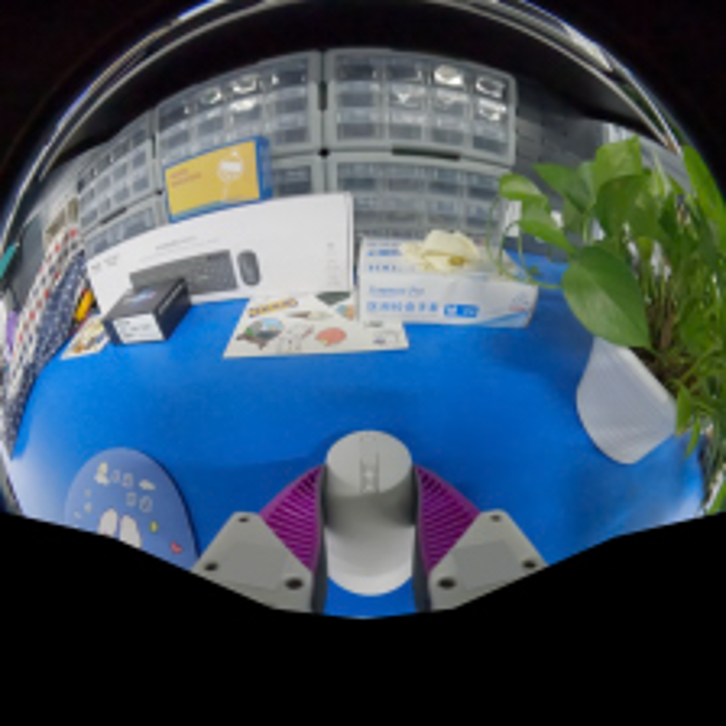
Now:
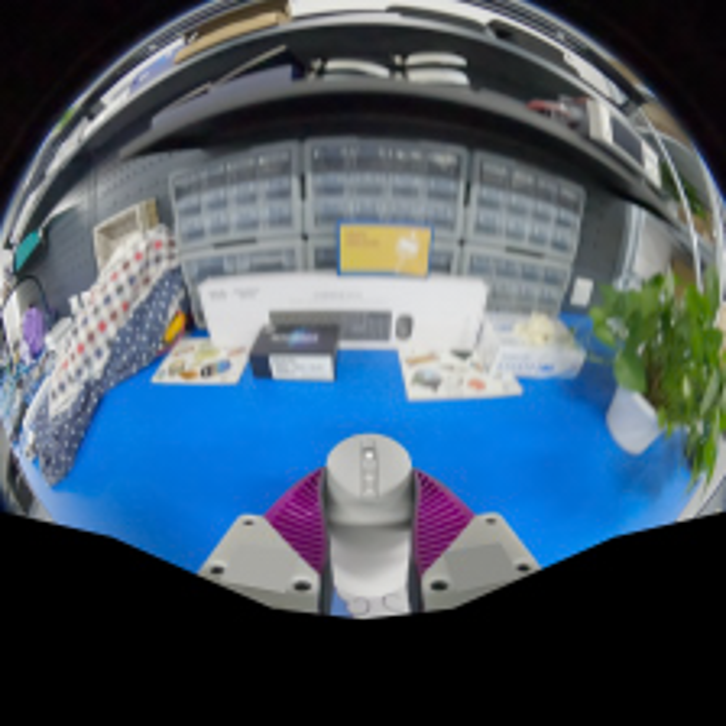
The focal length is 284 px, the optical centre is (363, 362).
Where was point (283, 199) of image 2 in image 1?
[142, 163]
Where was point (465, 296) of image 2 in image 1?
[319, 216]
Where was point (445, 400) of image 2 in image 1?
[271, 358]
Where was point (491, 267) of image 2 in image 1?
[374, 178]
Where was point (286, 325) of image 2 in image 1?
[141, 286]
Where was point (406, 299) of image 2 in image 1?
[242, 233]
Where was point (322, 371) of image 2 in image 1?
[151, 330]
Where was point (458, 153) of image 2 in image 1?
[305, 57]
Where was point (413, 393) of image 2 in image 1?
[234, 348]
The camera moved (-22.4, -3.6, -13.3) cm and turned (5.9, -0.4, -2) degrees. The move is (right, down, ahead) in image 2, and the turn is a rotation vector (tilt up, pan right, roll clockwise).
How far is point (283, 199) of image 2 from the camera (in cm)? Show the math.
Same point in image 1: (142, 163)
Lens distortion: too large to triangulate
Estimated depth: about 42.5 cm
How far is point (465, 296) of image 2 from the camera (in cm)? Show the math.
Same point in image 1: (319, 216)
Lens distortion: too large to triangulate
Estimated depth: about 46.4 cm
